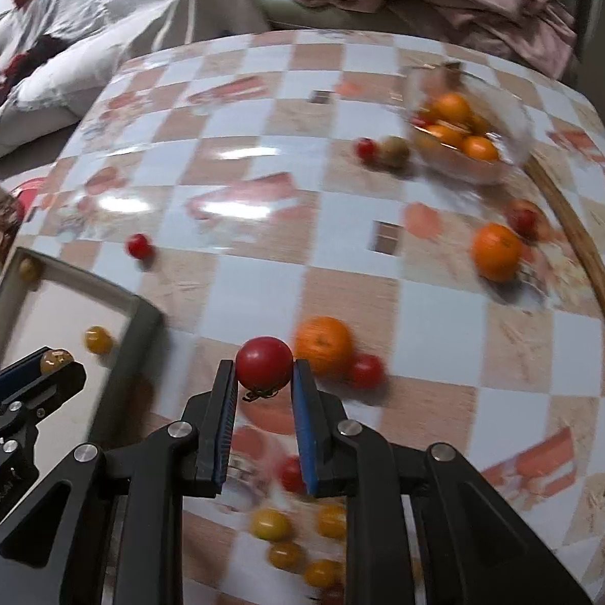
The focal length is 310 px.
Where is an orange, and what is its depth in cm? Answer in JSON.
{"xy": [322, 345], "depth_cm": 16.5}
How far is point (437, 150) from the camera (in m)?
0.18
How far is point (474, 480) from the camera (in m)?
0.05
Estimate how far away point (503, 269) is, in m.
0.16
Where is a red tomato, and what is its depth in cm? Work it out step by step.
Pixel: (264, 361)
Endpoints: (254, 337), (275, 395)
Apparent size = sqrt((275 - 254)**2 + (395 - 337)**2) = 62 px
Real size ~ 2.4 cm
Distance from the camera = focal length * real size / apparent size = 310 * 2.4 / 62 = 12.0 cm
